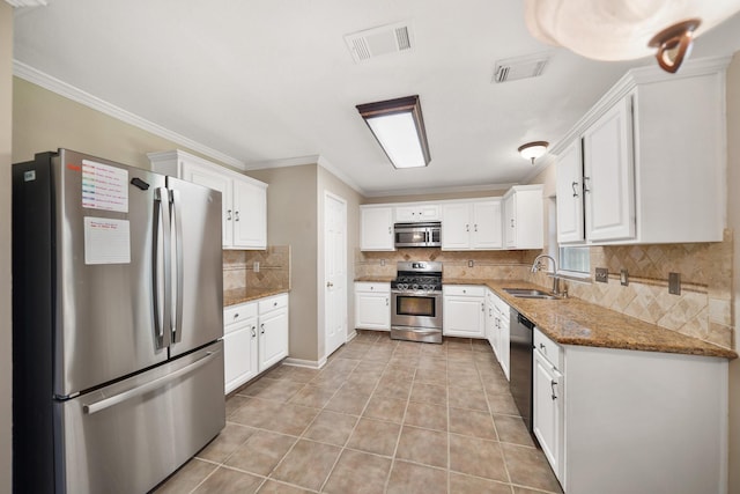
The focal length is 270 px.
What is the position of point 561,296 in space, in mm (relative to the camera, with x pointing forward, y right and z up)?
(2791, 1958, -509)

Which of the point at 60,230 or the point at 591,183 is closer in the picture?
the point at 60,230

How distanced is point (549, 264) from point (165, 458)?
4.00m

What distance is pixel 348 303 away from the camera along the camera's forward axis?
4168mm

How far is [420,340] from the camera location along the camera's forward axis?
4.11m

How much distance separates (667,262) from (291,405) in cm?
289

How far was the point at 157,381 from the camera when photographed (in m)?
1.53

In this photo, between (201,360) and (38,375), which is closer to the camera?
(38,375)

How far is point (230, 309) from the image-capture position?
7.89 ft

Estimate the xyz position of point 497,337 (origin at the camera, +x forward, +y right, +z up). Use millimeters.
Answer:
(3123, 1463, -1032)

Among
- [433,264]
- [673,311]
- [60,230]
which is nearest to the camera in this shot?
[60,230]

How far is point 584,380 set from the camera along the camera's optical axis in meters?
1.42

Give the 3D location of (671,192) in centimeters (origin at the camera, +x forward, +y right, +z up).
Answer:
(134, 148, 27)

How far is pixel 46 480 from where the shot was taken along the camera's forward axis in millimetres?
1210

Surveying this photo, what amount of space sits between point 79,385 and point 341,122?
2.28 meters

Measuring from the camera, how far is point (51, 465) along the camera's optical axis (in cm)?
120

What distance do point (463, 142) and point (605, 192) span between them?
148 centimetres

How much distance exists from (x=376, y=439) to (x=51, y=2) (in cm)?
300

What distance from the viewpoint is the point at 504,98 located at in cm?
199

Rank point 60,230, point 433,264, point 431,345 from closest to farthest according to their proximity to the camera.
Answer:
point 60,230, point 431,345, point 433,264

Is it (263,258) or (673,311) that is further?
(263,258)

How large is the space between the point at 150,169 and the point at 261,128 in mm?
987

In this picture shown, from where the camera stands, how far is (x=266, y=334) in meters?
2.87
